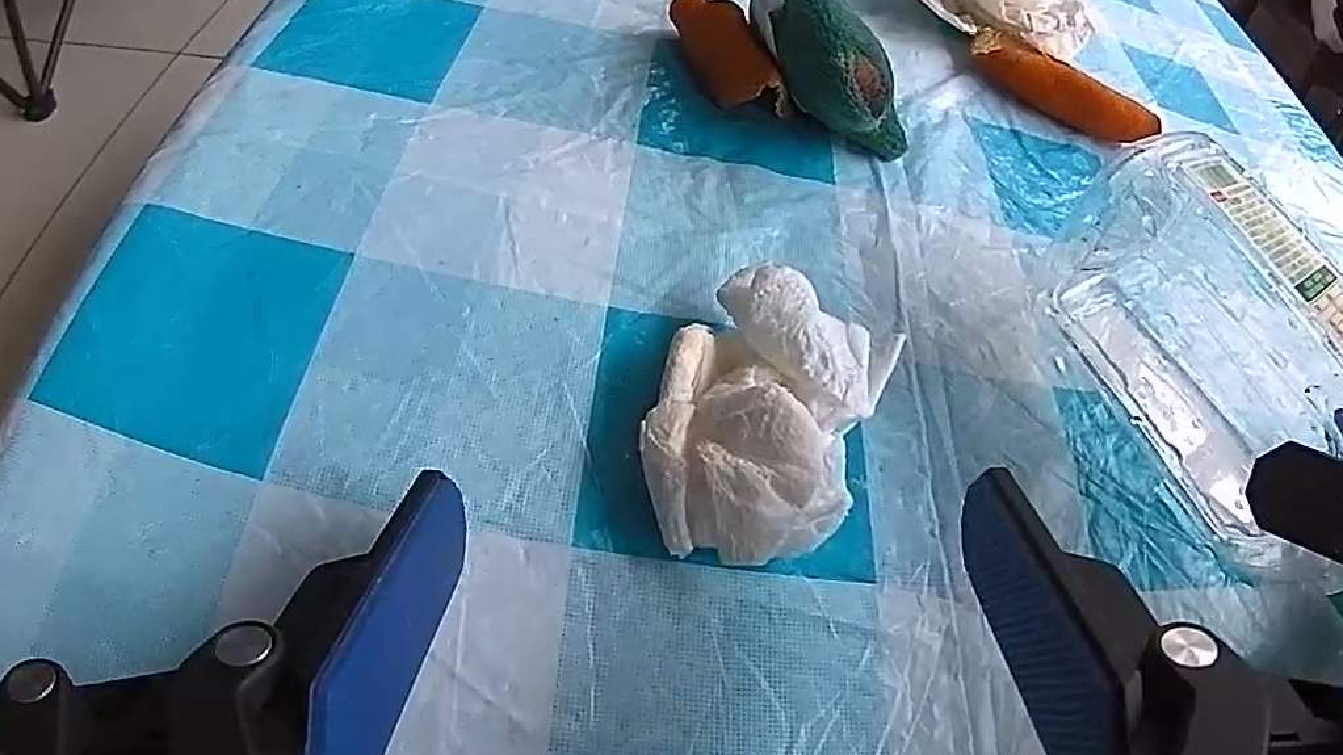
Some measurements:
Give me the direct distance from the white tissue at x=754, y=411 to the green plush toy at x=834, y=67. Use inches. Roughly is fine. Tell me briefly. 4 inches or so.
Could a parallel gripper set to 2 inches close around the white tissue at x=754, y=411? yes
